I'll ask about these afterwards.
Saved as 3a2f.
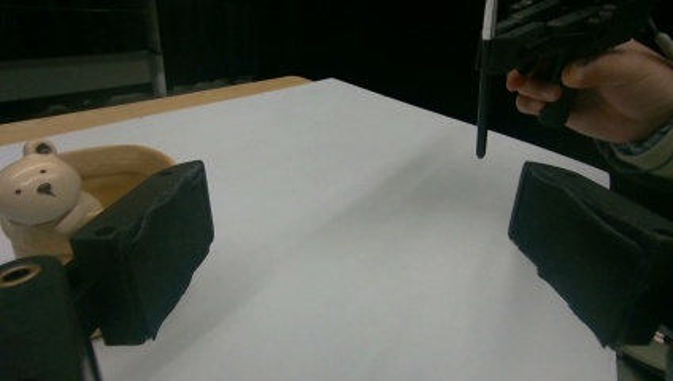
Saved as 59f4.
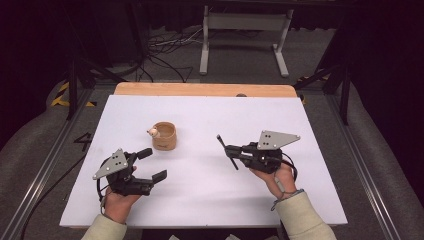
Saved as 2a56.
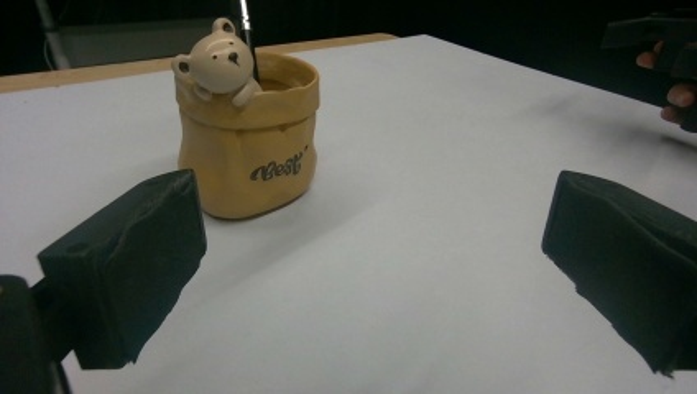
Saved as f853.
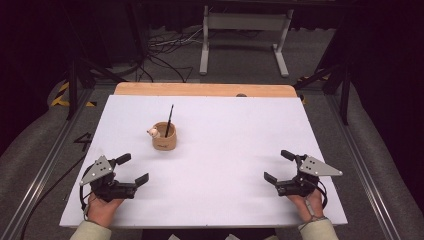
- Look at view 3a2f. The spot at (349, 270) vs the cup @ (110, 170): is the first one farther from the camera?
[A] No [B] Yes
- B
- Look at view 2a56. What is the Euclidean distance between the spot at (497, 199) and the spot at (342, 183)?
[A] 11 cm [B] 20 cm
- A
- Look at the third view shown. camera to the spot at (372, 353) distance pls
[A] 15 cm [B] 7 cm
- A
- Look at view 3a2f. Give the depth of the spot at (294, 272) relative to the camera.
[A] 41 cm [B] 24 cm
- B
